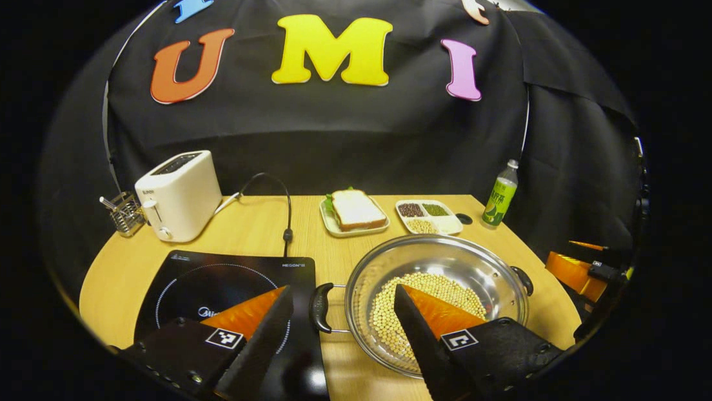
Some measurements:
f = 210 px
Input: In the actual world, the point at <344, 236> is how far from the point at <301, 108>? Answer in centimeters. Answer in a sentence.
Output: In the real scene, the point at <344, 236> and the point at <301, 108> are separated by 43.1 cm, point to point.
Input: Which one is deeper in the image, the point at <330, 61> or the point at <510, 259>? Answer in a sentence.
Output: Comparing the point at <330, 61> and the point at <510, 259>, the more distant object is the point at <330, 61>.
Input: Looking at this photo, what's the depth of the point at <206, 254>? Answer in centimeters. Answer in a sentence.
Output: Looking through the camera, the point at <206, 254> is about 26.3 cm away.
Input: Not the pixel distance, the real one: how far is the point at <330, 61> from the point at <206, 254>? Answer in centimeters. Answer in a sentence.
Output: A straight line from the point at <330, 61> to the point at <206, 254> would be 63.4 cm long.
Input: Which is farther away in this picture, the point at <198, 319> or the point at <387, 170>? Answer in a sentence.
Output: Given the point at <198, 319> and the point at <387, 170>, the farther one from the lens is the point at <387, 170>.
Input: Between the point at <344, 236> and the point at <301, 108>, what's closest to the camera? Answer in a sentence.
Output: Between the point at <344, 236> and the point at <301, 108>, the one closer to the camera is the point at <344, 236>.
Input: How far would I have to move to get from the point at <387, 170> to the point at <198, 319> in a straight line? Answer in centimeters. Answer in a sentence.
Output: Going straight from the point at <387, 170> to the point at <198, 319> covers 69.7 cm.
